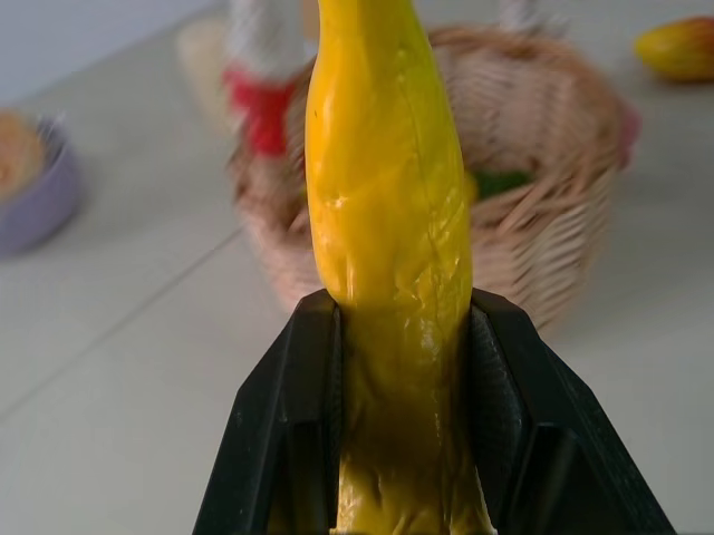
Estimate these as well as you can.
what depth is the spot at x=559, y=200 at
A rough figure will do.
I'd say 7in.
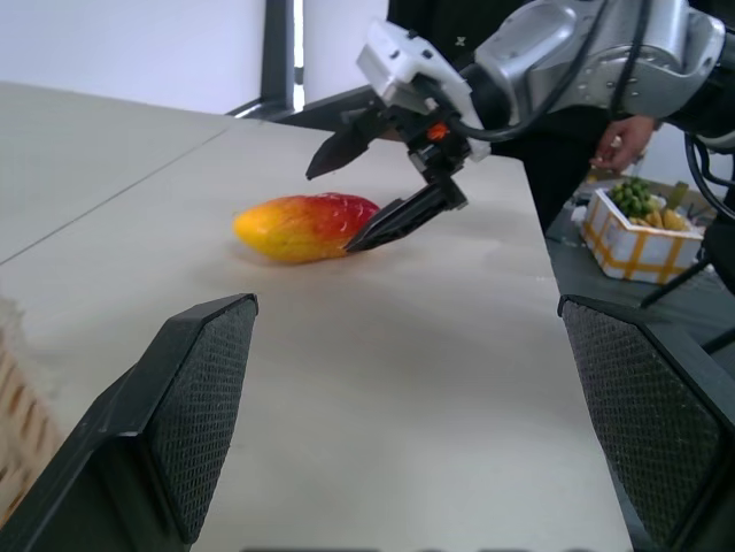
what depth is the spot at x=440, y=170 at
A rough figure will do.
I'd say 11in.
